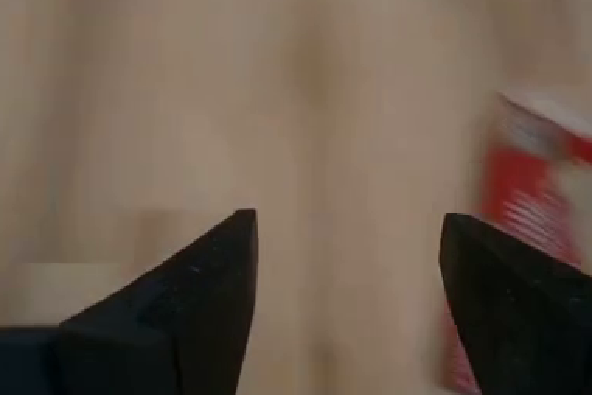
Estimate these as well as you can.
the bag located at (x=572, y=238) along-axis offset from the jaw tips	13.4 cm
the bag located at (x=572, y=238) left-right relation to gripper	right
vertical end effector jog to the bag located at (x=572, y=238) in wrist frame	down by 7.8 cm
